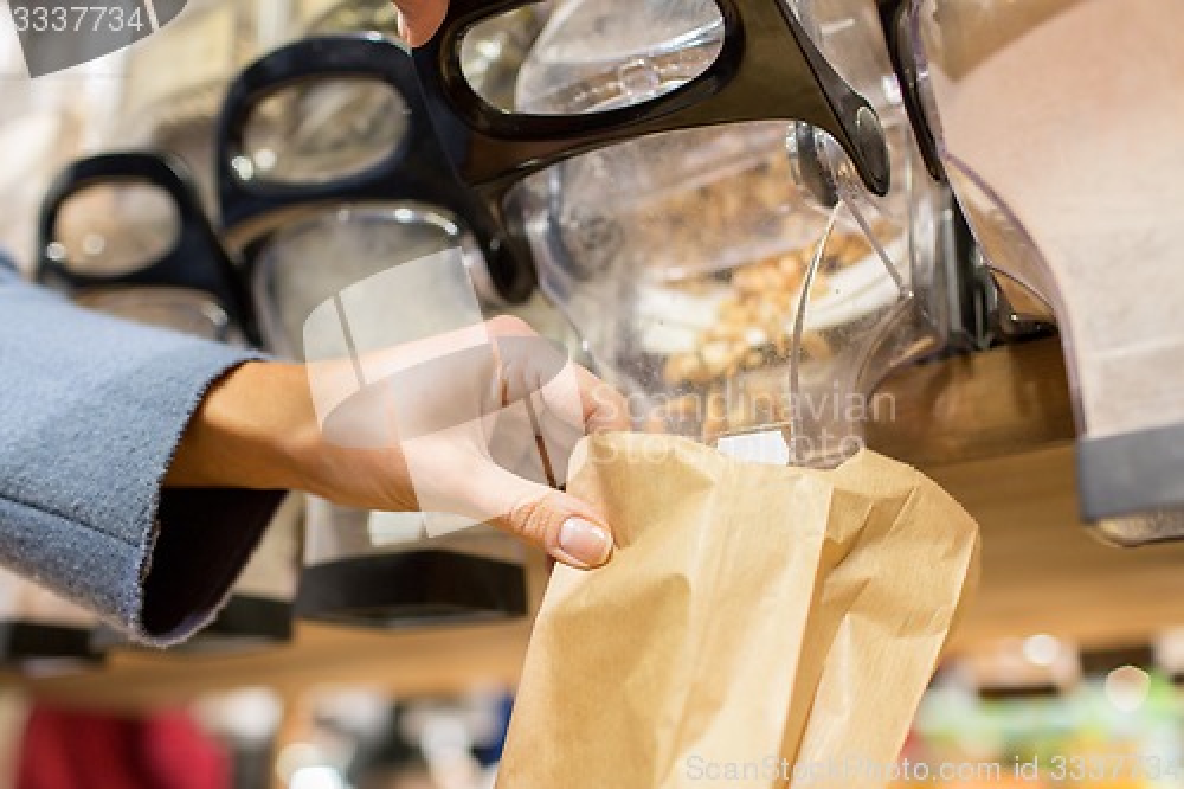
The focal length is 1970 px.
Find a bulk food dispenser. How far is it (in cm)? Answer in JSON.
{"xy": [346, 233], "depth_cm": 107.8}
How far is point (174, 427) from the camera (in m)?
0.967
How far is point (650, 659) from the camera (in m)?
0.798
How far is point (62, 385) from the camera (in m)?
1.016
